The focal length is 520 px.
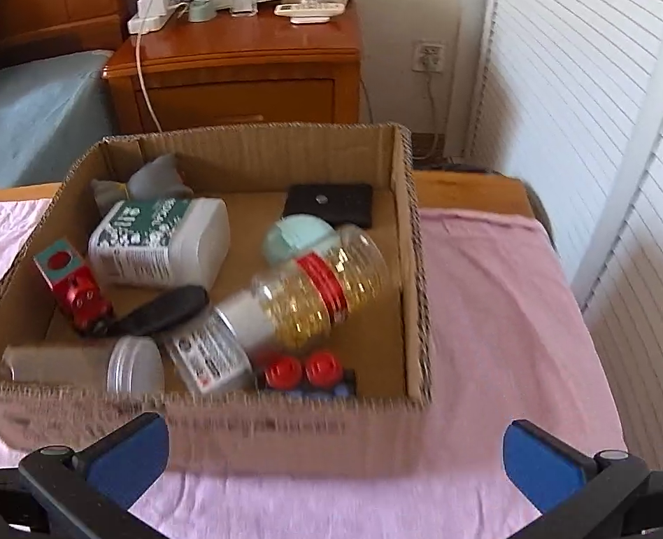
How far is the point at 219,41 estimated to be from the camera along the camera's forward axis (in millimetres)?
894

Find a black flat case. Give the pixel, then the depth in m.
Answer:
(331, 201), 0.402 m

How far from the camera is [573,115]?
2.503 feet

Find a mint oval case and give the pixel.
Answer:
(296,236)

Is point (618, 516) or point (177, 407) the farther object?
point (177, 407)

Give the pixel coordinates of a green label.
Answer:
(156,239)

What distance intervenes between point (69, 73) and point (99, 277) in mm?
780

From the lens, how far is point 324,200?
0.403 meters

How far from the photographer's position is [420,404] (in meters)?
0.210

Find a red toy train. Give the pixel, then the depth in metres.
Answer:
(75, 290), 0.288 metres

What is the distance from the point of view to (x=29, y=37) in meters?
0.945

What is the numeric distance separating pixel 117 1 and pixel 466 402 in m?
1.065

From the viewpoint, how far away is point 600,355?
62.9 cm

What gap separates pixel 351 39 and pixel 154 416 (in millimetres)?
894

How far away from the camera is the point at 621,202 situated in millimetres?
565

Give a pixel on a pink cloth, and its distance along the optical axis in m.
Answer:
(494, 324), 0.341 m

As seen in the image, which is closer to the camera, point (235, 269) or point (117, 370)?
point (117, 370)

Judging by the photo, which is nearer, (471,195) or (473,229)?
(473,229)

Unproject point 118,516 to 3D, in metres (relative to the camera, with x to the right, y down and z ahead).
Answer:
(-0.031, 0.035, 0.064)

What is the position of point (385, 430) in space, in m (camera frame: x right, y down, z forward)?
(0.023, 0.070, 0.221)

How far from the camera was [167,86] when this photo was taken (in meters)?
0.884

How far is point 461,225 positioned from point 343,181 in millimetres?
103

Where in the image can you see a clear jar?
(104, 363)
